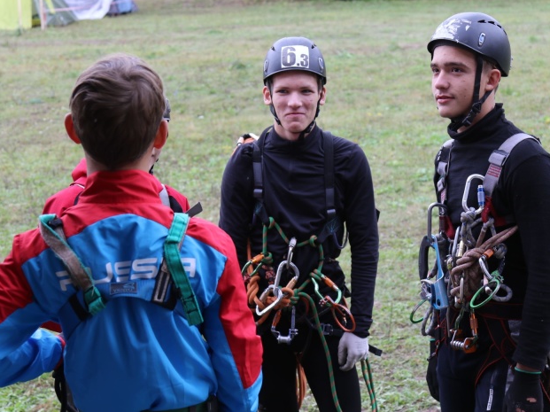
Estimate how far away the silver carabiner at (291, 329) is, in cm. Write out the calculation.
Opposite edges: (291, 307), (291, 342)
Physical size ≈ 15.2 cm
Size in pixels = 342 - 307 = 35 px
Focal length ≈ 830 px
Distance = focal length · physical size / size in pixels = 830 · 15.2 / 35 = 360.5 cm
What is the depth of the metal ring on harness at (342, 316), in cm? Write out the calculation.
Opposite edges: (328, 296), (342, 331)
Physical size ≈ 16.4 cm
Size in pixels = √((342 - 328)² + (331 - 296)²) = 38 px
Distance = focal length · physical size / size in pixels = 830 · 16.4 / 38 = 358.2 cm
